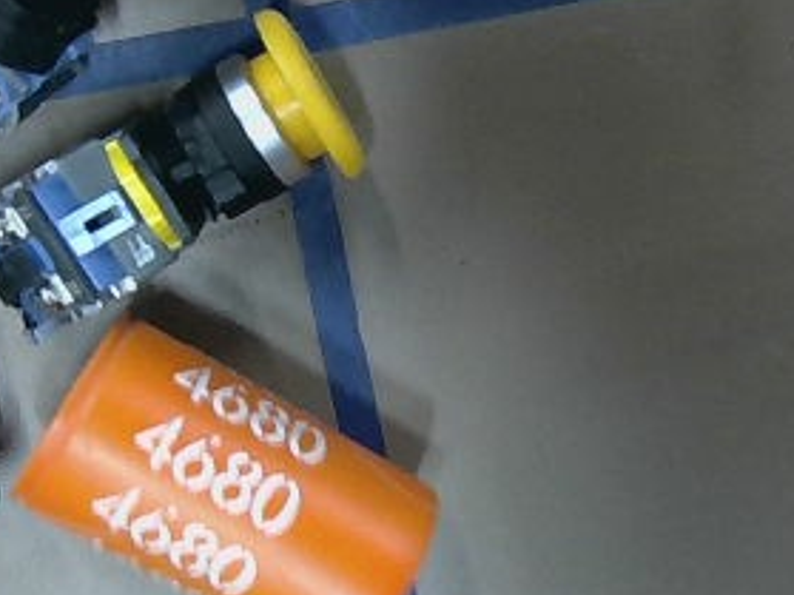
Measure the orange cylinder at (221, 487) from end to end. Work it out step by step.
Actual size ≈ 7.9 cm
Endpoints: (64, 402), (407, 588)
Apparent size = √((407 − 64)² + (588 − 402)²) = 390 px
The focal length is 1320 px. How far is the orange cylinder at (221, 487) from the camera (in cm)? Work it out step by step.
Distance from the camera = focal length × actual size / apparent size = 1320 × 7.9 / 390 = 26.7 cm
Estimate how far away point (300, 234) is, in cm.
30.0
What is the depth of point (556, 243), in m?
0.306
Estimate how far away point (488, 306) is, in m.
0.308
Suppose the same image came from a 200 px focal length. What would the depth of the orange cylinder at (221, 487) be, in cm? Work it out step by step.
Distance from the camera = focal length × actual size / apparent size = 200 × 7.9 / 390 = 4.1 cm
